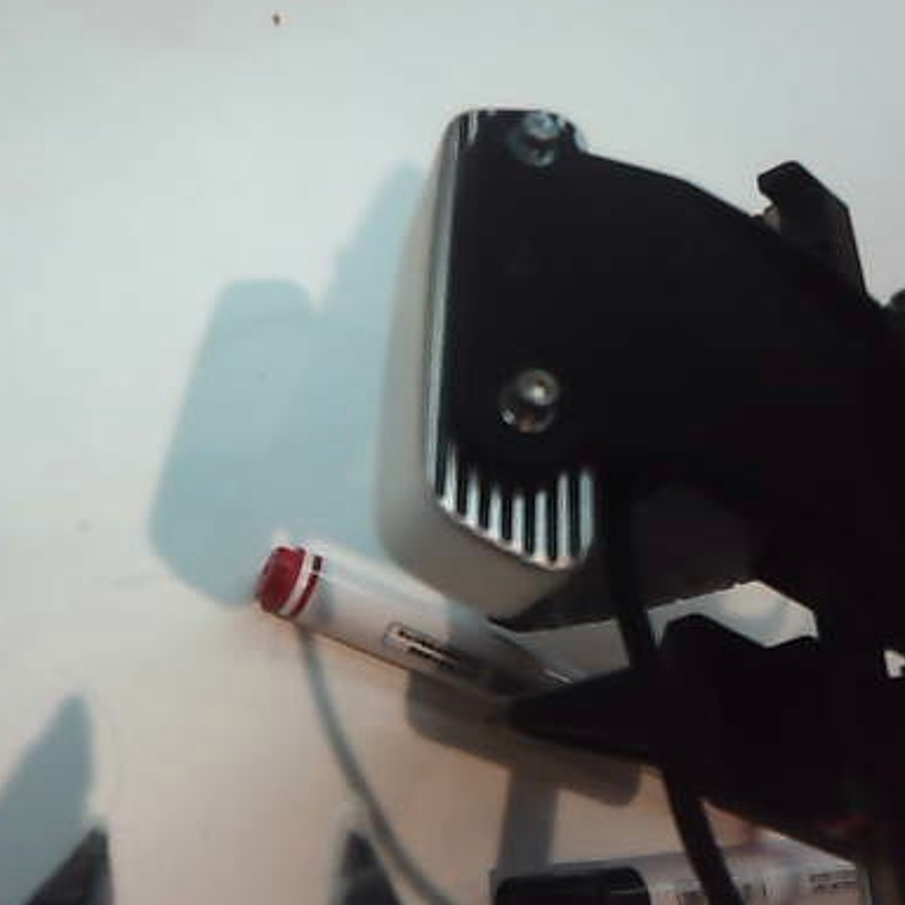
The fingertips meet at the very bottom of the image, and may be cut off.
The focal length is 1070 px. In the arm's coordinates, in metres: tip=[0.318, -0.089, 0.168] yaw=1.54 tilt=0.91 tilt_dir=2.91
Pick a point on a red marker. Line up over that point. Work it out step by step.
Red marker: pixel (432, 637)
Spot straight below the gripper: (106, 866)
Offset right in the image ~ 0.068 m
Offset up in the image ~ 0.051 m
Image right, in the arm's axes = (cos(yaw), sin(yaw)) = (cos(1.54), sin(1.54)) = (0.031, 1.000)
Image up, in the arm's axes = (-sin(yaw), cos(yaw)) = (-1.000, 0.031)
Move = offset right * image right + offset up * image up = 0.068 * (0.031, 1.000) + 0.051 * (-1.000, 0.031) = (-0.049, 0.070) m
Target = tip + move = (0.318, -0.089) + (-0.049, 0.070) = (0.269, -0.019) m
Distance to move = sqrt((-0.049)**2 + 0.070**2) = 0.085 m
Lined up before moving (within 0.02 m)? 0.085 >= 0.02, so no
